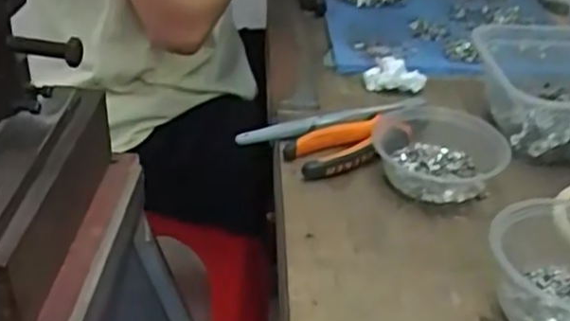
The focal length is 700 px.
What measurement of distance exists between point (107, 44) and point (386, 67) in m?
0.33

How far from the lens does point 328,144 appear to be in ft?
2.10

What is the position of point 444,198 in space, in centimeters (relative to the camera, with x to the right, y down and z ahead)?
(13.2, 3.1, 57.9)

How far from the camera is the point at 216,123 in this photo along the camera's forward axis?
93.7 cm

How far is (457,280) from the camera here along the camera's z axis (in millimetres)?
513

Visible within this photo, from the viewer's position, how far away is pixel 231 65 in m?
1.01

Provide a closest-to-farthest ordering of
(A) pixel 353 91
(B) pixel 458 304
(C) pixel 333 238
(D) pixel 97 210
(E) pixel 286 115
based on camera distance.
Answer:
(B) pixel 458 304, (C) pixel 333 238, (D) pixel 97 210, (E) pixel 286 115, (A) pixel 353 91

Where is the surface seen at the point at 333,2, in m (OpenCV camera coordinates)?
(0.064, -0.206, 0.915)

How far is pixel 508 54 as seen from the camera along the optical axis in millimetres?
799

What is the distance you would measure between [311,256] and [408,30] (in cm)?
41.6

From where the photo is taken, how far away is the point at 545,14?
3.118ft

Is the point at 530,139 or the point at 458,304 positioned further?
the point at 530,139

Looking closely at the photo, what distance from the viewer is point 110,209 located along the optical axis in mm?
619

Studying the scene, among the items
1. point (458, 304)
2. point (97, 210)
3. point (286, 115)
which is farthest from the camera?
point (286, 115)

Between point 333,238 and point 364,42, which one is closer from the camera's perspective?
point 333,238

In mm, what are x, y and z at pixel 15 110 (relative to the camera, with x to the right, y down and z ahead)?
(-196, -37, 515)

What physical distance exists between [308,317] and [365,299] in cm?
4.6

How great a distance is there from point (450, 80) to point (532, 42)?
116 mm

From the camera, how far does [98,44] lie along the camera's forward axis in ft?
2.76

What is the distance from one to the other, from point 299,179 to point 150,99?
1.182ft

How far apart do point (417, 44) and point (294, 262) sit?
412mm

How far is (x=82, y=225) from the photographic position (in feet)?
1.92

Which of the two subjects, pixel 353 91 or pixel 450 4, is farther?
pixel 450 4
